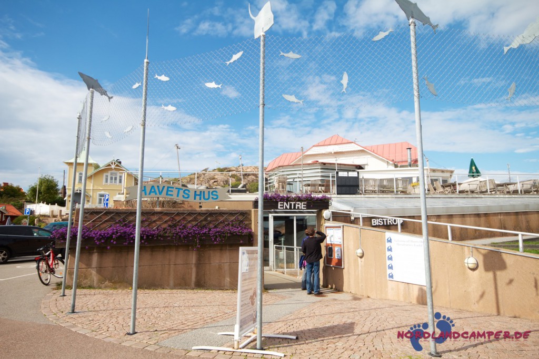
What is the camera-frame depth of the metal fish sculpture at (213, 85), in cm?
645.7
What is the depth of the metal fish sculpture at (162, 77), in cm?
683.6
